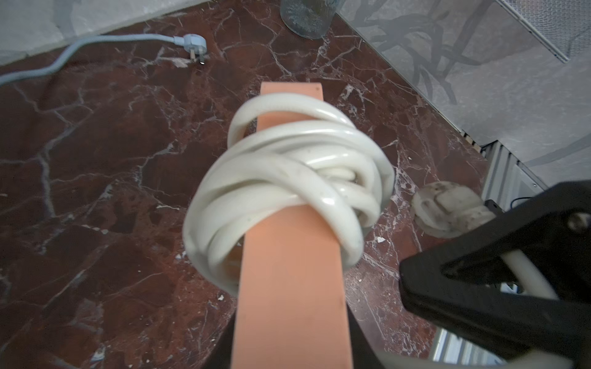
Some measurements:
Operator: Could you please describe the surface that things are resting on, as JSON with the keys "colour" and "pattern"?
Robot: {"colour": "dark reddish-brown", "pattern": "marble-like with pale veins"}
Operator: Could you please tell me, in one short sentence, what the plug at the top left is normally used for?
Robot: It is used to connect an electrical device to a power socket.
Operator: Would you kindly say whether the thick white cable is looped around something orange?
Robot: Yes, it is.
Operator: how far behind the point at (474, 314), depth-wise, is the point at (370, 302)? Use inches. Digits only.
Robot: 9.8
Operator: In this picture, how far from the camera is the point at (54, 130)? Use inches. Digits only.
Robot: 10.7
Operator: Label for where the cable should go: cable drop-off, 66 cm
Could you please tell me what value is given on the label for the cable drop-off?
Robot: The value given for the cable drop-off is 66 cm.
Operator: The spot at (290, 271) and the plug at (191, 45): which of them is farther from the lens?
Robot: plug
